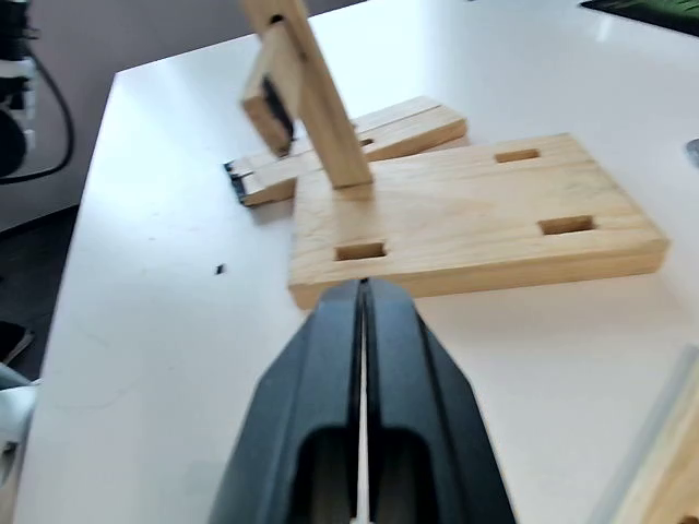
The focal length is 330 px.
the camera and pixel (536, 167) more than 18 centimetres apart? Reply YES or NO.
YES
What's the depth of pixel (292, 268) in this frame (cm)?
about 22.5 centimetres
Quick one: depth of pixel (135, 340) (cm)?
about 23.4 centimetres
Pixel (528, 158) is it farther from camera than pixel (378, 241)? Reply YES or NO.
YES
How far off is pixel (528, 158) from pixel (292, 268) (cm)?
about 20.9 centimetres
Which is closer: pixel (449, 183), pixel (348, 317)?
pixel (348, 317)
For the log: distance between pixel (378, 241) and pixel (135, 340) (cm)?
about 18.4 centimetres
